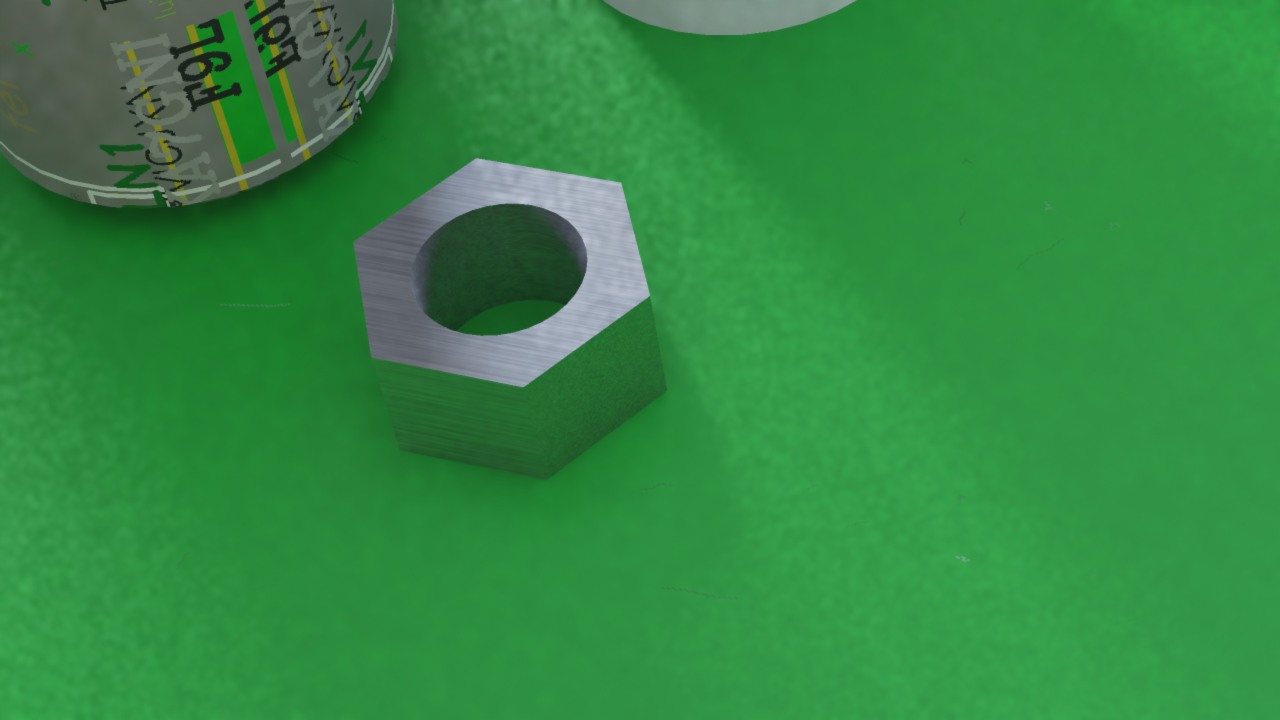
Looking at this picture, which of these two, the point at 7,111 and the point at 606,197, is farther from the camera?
the point at 7,111

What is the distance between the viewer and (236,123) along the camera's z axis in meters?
0.395

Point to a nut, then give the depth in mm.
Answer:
(485, 266), 384 mm

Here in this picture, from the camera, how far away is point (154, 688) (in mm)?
354

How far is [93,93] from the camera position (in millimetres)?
387

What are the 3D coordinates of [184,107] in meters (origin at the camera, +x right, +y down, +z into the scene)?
(-0.066, -0.037, 0.390)

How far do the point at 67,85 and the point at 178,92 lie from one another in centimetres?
1.6

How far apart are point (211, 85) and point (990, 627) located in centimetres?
13.8

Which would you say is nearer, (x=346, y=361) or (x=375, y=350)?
(x=375, y=350)

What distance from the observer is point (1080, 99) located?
40.4cm

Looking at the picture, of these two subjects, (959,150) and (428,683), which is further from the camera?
(959,150)

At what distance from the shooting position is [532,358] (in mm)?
356

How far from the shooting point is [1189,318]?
37.3 centimetres

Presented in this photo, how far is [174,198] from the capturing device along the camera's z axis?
0.403 metres

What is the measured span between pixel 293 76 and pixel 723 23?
0.070m

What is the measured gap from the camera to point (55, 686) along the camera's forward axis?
0.356 m

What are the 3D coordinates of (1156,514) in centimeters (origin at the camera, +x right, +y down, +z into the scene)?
(6.8, 2.0, 35.2)

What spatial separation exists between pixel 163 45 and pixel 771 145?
0.302ft
